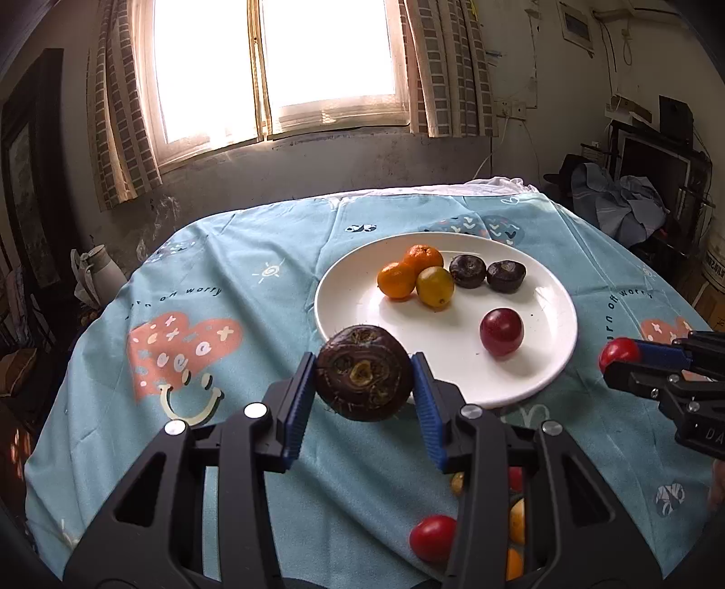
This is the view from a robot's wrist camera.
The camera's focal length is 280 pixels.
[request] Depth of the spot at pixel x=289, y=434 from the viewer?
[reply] approximately 0.072 m
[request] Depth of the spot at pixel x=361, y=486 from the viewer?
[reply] approximately 0.144 m
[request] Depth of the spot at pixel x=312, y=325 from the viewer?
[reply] approximately 0.272 m
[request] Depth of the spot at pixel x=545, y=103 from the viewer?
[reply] approximately 0.871 m
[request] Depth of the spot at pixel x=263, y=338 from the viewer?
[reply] approximately 0.241 m
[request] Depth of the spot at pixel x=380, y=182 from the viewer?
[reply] approximately 1.051 m
